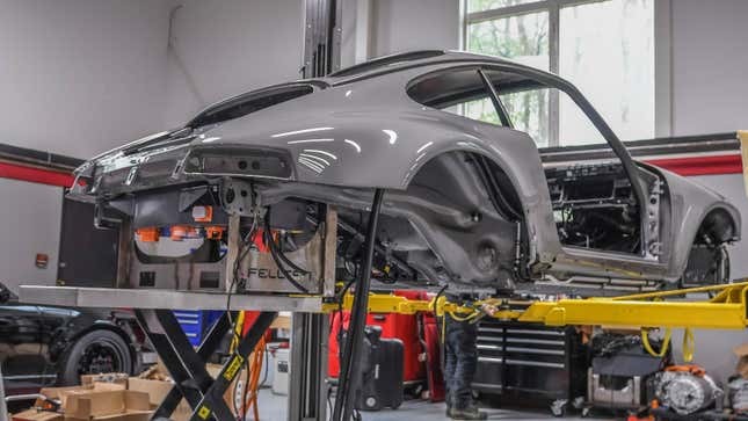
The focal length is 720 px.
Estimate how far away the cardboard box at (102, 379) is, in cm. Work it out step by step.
Opposite edges: (80, 379), (128, 380)
Physical span ≈ 34.3 cm
Span in pixels = √((128 − 80)² + (380 − 379)²) = 48 px
Depth = focal length × physical span / span in pixels = 720 × 34.3 / 48 = 514.5 cm
